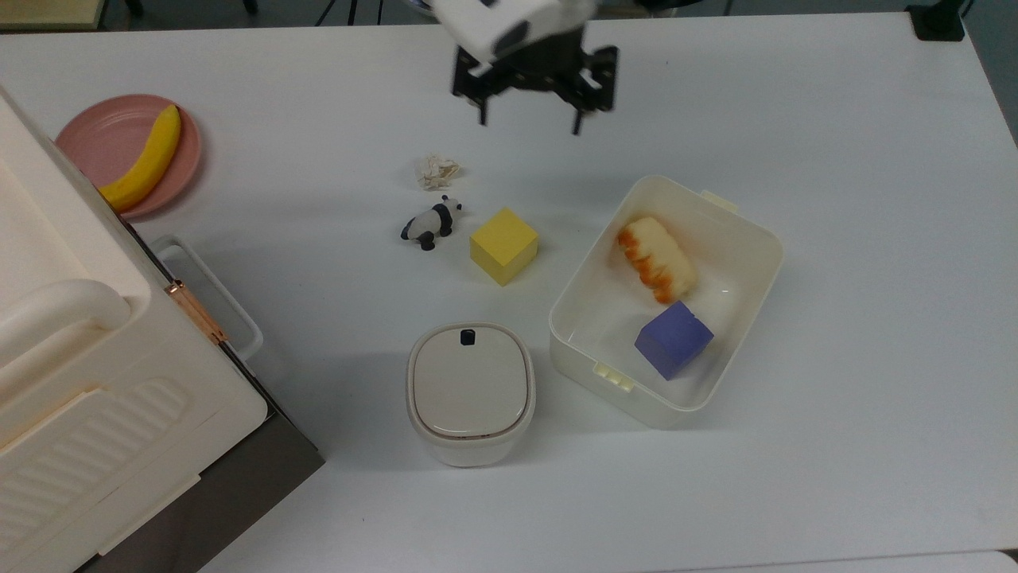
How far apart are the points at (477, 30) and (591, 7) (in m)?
0.094
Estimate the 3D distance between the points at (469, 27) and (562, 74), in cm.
13.9
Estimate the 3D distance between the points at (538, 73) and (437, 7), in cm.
10.5
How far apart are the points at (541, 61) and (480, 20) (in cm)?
8.3
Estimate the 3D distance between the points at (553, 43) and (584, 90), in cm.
11.8
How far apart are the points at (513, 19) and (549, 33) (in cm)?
5.8
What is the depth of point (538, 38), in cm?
54.7
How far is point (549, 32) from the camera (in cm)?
54.9
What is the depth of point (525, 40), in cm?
52.2
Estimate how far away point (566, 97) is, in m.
0.639
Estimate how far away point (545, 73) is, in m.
0.584
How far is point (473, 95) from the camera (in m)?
0.661
